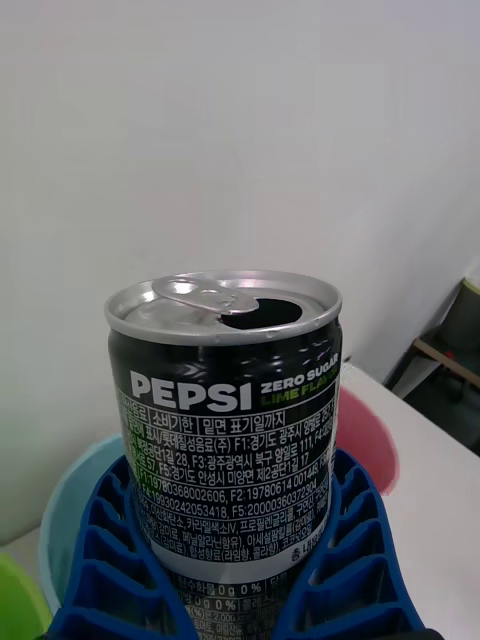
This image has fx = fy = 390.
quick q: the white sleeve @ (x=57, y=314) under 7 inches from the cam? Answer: No white sleeve in this image.
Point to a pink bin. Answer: (x=366, y=441)
